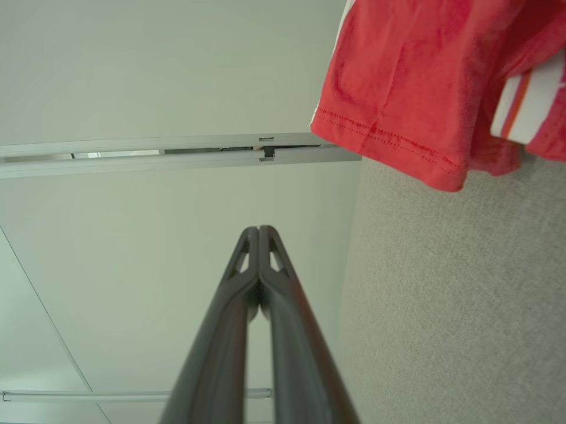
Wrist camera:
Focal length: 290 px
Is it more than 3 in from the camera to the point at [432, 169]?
yes
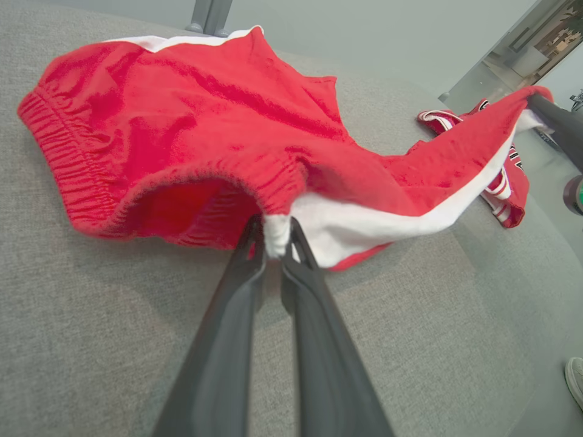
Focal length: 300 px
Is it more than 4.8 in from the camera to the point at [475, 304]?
yes
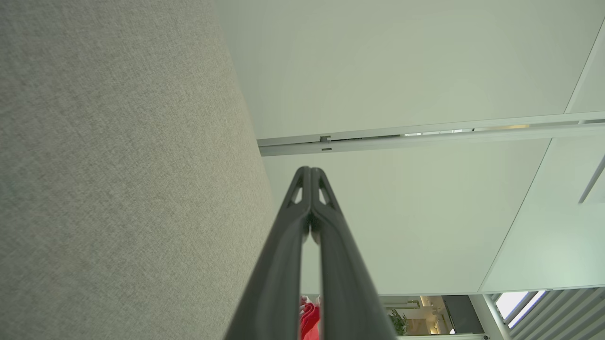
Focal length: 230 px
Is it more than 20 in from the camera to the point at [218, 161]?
no
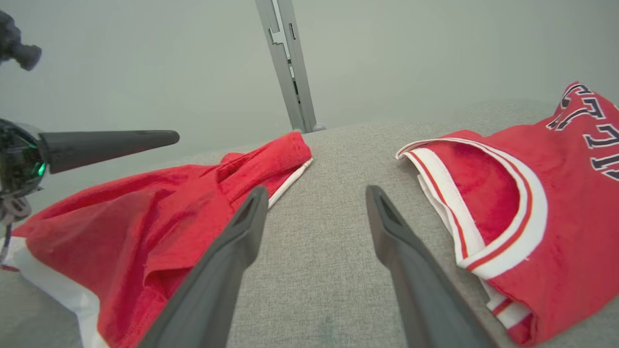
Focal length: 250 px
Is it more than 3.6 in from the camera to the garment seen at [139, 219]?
yes
